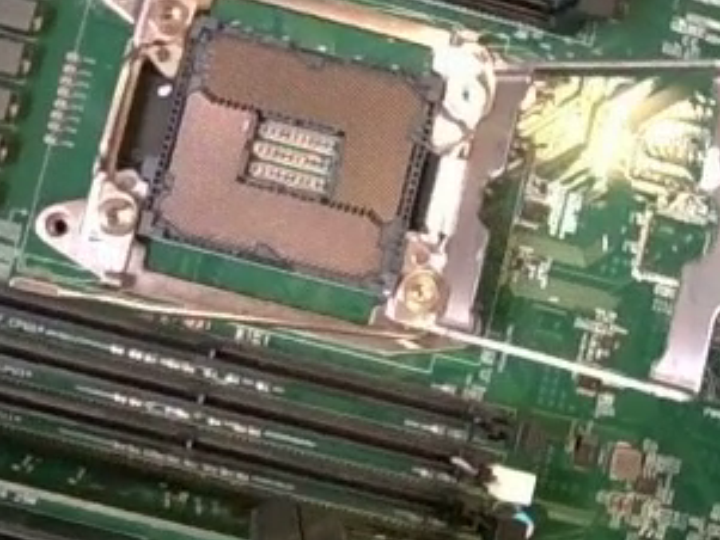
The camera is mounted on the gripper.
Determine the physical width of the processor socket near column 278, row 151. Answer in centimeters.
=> 5.8 cm
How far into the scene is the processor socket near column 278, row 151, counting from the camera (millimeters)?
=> 216 mm
